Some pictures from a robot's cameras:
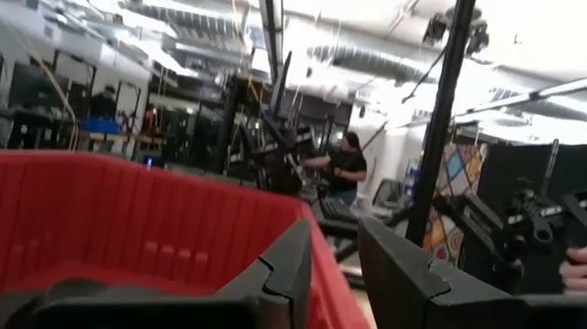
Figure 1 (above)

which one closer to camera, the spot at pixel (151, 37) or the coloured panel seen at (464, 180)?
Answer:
From the camera's viewpoint, the closer of the spot at pixel (151, 37) and the coloured panel seen at (464, 180) is the coloured panel seen at (464, 180).
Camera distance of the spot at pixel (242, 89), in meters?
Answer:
From where the picture was taken, the spot at pixel (242, 89) is about 1.39 m away.
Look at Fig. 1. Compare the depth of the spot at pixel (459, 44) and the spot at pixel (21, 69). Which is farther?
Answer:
When the spot at pixel (459, 44) and the spot at pixel (21, 69) are compared by camera distance, the farther is the spot at pixel (21, 69).
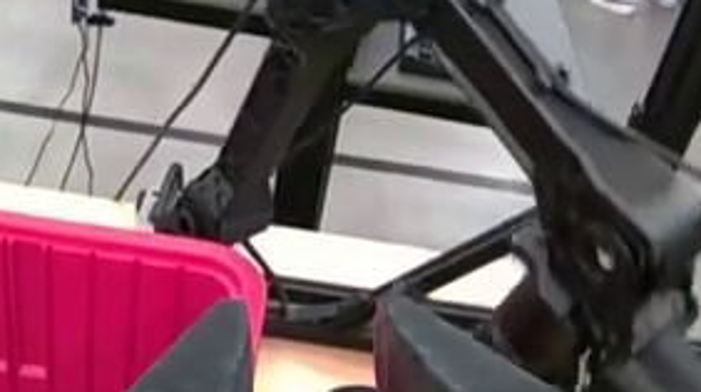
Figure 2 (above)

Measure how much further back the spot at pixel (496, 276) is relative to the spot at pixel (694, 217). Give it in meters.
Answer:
Compared with the spot at pixel (694, 217), the spot at pixel (496, 276) is farther from the lens by 0.52 m.
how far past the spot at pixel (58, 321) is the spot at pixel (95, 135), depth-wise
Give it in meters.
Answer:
The spot at pixel (95, 135) is more remote from the camera than the spot at pixel (58, 321) by 2.02 m.
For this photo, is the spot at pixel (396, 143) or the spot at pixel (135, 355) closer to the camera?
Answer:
Of the two, the spot at pixel (396, 143) and the spot at pixel (135, 355), the one nearest the camera is the spot at pixel (135, 355).
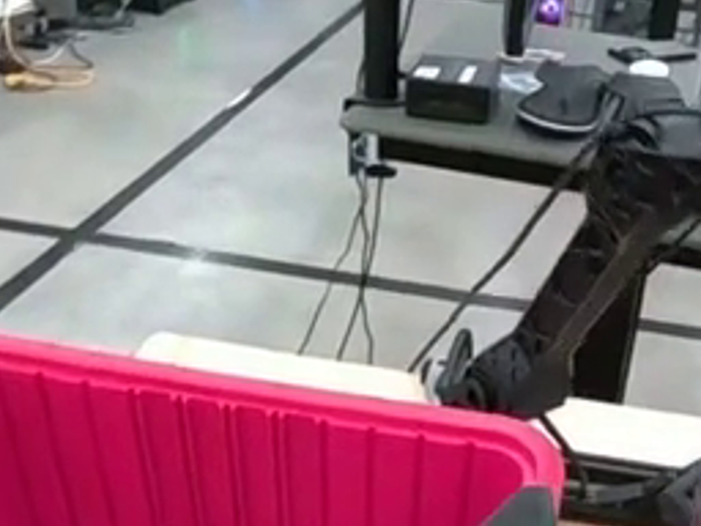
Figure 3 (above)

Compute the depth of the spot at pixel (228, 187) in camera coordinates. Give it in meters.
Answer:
The distance from the camera to the spot at pixel (228, 187) is 3.40 m.
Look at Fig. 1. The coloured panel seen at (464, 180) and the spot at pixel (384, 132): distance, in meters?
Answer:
As the crow flies, the coloured panel seen at (464, 180) to the spot at pixel (384, 132) is 1.84 m.
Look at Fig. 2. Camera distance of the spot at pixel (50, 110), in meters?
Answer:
The z-distance from the camera to the spot at pixel (50, 110) is 2.68 m.
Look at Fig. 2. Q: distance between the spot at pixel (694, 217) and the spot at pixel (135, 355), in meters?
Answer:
A string stretched from the spot at pixel (694, 217) to the spot at pixel (135, 355) would measure 0.40 m.
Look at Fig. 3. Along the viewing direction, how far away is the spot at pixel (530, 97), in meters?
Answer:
Relative to the camera, the spot at pixel (530, 97) sits at a depth of 1.24 m.
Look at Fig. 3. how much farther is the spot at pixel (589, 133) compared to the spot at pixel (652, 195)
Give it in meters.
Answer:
Along the optical axis, the spot at pixel (589, 133) is offset behind the spot at pixel (652, 195) by 0.67 m.
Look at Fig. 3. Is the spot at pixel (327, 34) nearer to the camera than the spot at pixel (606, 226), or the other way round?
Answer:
The spot at pixel (606, 226) and the spot at pixel (327, 34) differ in depth, and the closer of them is the spot at pixel (606, 226).
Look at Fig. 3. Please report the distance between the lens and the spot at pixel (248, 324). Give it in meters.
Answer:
The distance from the camera to the spot at pixel (248, 324) is 2.64 m.
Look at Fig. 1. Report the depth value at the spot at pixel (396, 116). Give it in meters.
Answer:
The depth of the spot at pixel (396, 116) is 6.31 m.
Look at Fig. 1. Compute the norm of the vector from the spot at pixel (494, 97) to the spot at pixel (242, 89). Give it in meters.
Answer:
Taking depth into account, the spot at pixel (494, 97) and the spot at pixel (242, 89) are 5.68 m apart.
